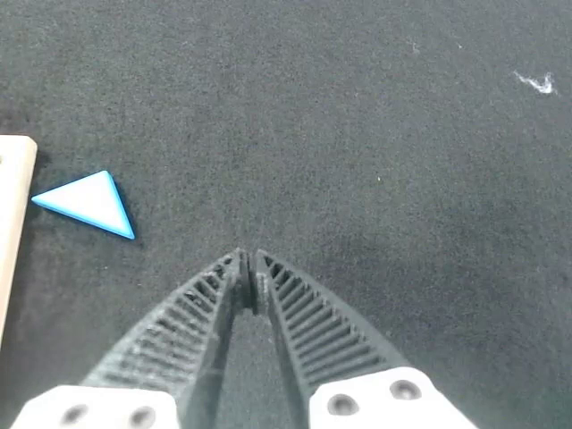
Question: How far is point (122, 209) from me, looking through this camera, in cm? Roughly is fine. Format: JSON
Answer: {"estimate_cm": 18}

Question: How far do you reckon point (197, 206) is from point (443, 196), in cm? Roughly is fine. Format: JSON
Answer: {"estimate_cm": 12}

Question: Point (518, 54) — depth, in cm? Roughly is fine. Format: JSON
Answer: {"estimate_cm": 23}

Question: Tell me if point (258, 80) is nearer to the camera than 47 cm. Format: JSON
Answer: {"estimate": true}

Question: How far from point (258, 80) is point (471, 42), in cm? Roughly is fine. Format: JSON
Answer: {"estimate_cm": 13}

